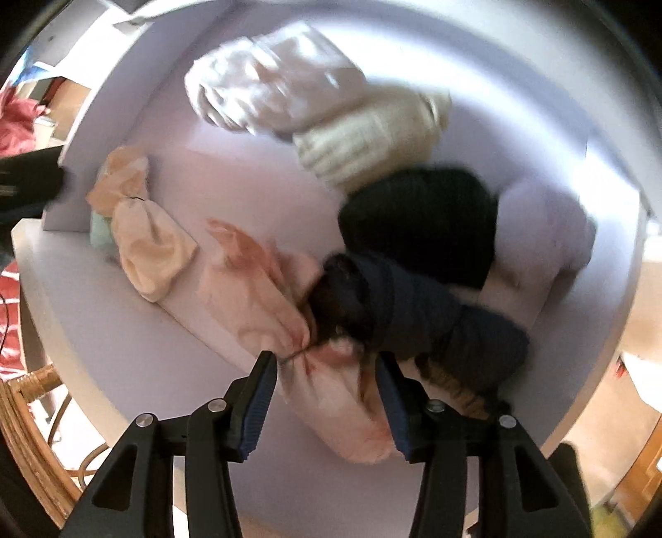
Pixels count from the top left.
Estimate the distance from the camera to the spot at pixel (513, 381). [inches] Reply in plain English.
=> Looks like 8.4 inches.
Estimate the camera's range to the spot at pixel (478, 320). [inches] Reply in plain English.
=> 7.2 inches or so.
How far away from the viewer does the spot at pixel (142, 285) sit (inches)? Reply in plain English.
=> Roughly 7.7 inches.
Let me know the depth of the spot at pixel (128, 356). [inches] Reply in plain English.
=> Close to 8.0 inches.
